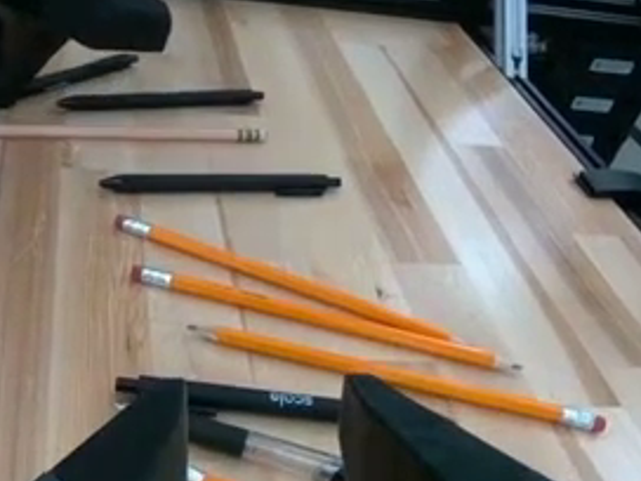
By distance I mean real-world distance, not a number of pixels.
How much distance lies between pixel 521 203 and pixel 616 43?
0.38 m

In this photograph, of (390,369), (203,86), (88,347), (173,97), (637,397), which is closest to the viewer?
(88,347)

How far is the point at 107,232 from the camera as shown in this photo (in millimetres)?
386

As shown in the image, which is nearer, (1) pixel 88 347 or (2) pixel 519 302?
(1) pixel 88 347

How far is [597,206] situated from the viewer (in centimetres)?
53.2

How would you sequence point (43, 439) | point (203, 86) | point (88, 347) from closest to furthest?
point (43, 439) < point (88, 347) < point (203, 86)

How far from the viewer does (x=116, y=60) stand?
53.0 cm

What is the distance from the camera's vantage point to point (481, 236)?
18.46 inches

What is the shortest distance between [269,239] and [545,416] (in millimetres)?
161

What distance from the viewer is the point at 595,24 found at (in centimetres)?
79.3

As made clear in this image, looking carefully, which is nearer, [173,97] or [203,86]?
[173,97]

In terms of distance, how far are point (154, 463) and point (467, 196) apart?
44.6 centimetres

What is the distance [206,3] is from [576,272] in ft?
1.27

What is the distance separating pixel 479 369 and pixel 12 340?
0.22 m

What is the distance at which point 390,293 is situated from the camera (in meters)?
0.40

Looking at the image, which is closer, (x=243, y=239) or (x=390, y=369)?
(x=390, y=369)

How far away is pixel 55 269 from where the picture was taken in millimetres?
353

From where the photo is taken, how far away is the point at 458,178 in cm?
51.9

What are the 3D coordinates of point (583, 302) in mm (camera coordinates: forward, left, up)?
(440, -141, -35)

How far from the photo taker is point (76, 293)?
34.3 cm

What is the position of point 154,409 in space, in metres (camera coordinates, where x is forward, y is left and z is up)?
(0.090, 0.020, -0.020)

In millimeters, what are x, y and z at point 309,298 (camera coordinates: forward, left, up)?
(385, 7, -29)

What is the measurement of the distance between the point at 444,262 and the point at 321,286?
0.09 meters
